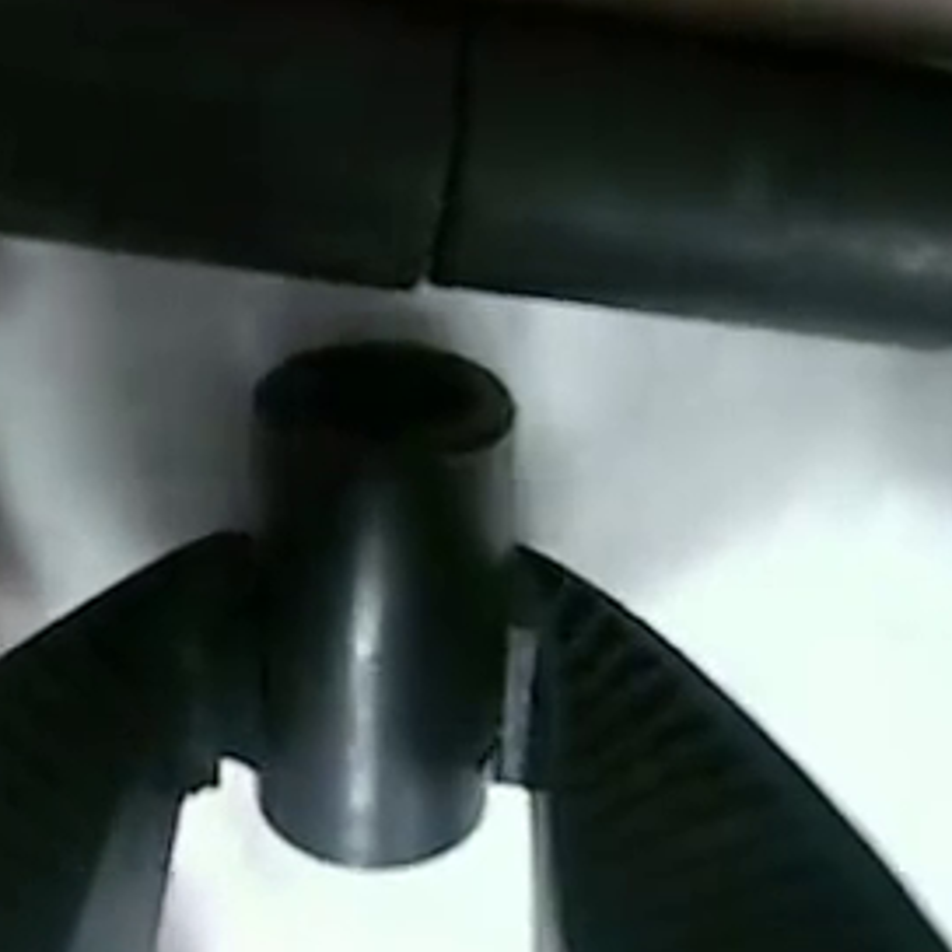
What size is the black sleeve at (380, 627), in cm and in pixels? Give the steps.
Real size ≈ 3.8 cm
Opposite edges: (378, 869), (383, 341)
Size in the image = √((383 - 378)² + (869 - 341)²) = 528 px
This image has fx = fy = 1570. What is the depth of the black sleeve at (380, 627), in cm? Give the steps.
Distance from the camera = focal length · real size / size in the image = 1570 · 3.8 / 528 = 11.3 cm
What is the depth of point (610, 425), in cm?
11.9
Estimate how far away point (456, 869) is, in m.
0.14
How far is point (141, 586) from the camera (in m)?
0.12
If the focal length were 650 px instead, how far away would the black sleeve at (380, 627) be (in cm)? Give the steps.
Distance from the camera = focal length · real size / size in the image = 650 · 3.8 / 528 = 4.7 cm
